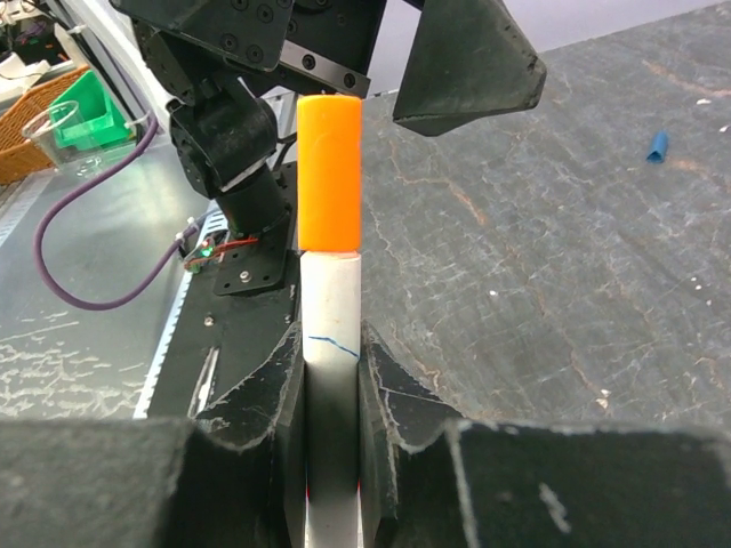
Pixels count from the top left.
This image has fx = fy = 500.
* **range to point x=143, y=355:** 43.2 centimetres
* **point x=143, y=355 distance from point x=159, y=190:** 28.9 centimetres
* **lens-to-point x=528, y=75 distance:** 15.1 centimetres
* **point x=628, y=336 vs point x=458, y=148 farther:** point x=458, y=148
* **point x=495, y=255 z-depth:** 40.6 centimetres
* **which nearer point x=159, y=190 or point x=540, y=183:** point x=540, y=183
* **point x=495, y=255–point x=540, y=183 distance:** 9.6 centimetres
